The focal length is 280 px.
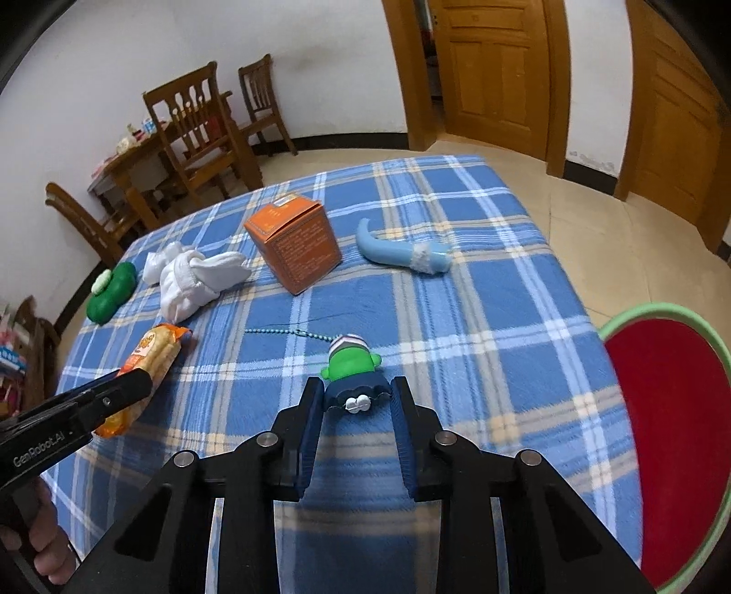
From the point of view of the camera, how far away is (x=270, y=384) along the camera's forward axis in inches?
5.97

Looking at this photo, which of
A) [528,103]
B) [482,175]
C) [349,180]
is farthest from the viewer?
[528,103]

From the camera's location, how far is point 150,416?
0.503 ft

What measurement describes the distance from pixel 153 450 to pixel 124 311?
0.640 ft

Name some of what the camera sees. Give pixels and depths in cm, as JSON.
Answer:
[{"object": "green keychain doll", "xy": [352, 373], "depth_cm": 11.9}]

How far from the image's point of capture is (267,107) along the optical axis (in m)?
1.698

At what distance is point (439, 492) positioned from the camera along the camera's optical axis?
2.51 inches

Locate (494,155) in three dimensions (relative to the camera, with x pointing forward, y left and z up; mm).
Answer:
(1416, -839, 974)

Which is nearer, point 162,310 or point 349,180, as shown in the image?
point 162,310

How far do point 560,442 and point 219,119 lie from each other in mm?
1633

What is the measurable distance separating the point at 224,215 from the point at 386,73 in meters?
1.641

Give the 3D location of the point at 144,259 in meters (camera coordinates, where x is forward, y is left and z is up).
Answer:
(0.313, 0.308, 0.076)

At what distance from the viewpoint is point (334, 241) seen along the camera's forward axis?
0.186 meters

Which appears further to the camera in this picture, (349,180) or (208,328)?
(349,180)

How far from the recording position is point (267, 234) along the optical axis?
15.5 centimetres

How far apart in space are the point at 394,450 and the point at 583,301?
0.953 m

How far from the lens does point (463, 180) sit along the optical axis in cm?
24.4

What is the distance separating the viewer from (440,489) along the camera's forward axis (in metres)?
0.063
